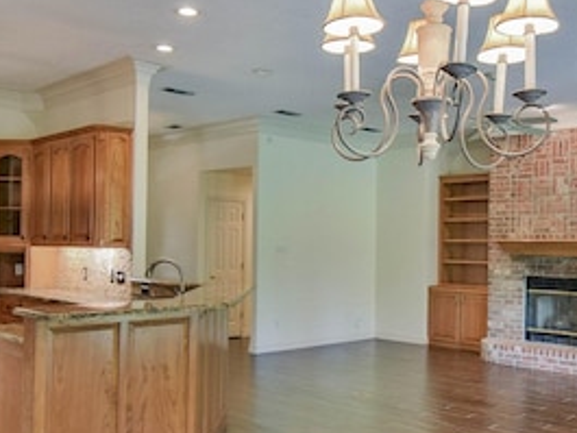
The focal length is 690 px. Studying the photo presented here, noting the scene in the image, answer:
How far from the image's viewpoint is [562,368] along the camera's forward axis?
25.2 feet

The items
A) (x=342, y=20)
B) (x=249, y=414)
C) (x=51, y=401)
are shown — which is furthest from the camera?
(x=249, y=414)

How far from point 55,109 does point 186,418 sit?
4.46 metres

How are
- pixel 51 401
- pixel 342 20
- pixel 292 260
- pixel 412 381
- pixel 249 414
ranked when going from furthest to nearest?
1. pixel 292 260
2. pixel 412 381
3. pixel 249 414
4. pixel 51 401
5. pixel 342 20

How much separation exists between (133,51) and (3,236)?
266 cm

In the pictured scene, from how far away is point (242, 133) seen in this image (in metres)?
8.94

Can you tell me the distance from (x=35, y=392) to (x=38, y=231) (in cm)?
393

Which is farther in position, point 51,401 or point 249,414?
point 249,414

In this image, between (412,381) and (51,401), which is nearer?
(51,401)

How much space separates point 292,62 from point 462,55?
3.70 metres

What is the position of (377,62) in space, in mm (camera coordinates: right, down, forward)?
(761, -1300, 5791)

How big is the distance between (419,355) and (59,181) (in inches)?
190

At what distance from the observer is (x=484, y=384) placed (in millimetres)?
6935

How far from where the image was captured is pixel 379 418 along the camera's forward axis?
218 inches

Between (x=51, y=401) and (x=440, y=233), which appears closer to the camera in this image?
(x=51, y=401)

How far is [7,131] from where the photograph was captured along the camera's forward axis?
24.1 ft

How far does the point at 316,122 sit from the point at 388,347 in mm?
3189

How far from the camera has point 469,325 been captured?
9121 mm

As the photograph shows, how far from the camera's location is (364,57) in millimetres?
5714

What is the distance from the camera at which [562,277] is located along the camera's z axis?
320 inches

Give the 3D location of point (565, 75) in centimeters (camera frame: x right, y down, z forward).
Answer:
(251, -128, 614)

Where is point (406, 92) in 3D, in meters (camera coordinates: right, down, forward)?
(1.17, -1.22, 6.78)

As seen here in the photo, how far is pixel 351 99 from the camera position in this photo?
262cm
